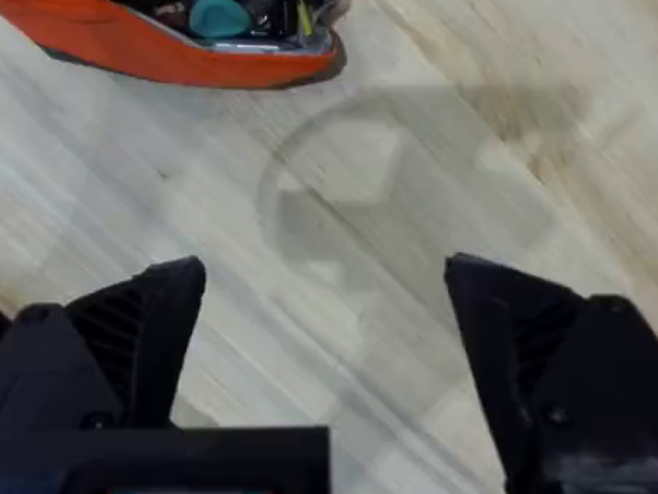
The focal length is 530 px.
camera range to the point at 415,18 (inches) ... 15.3
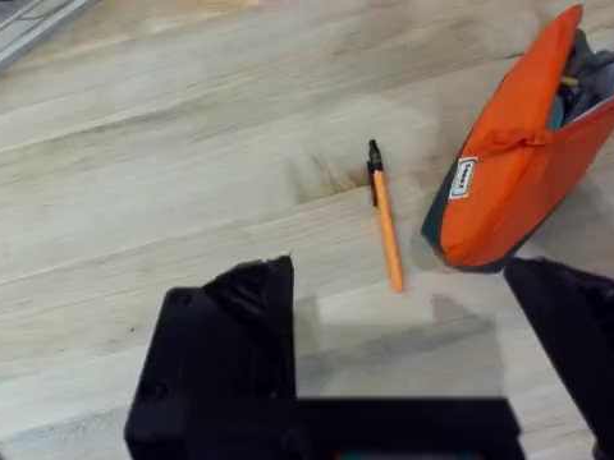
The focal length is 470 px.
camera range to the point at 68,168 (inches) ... 18.3
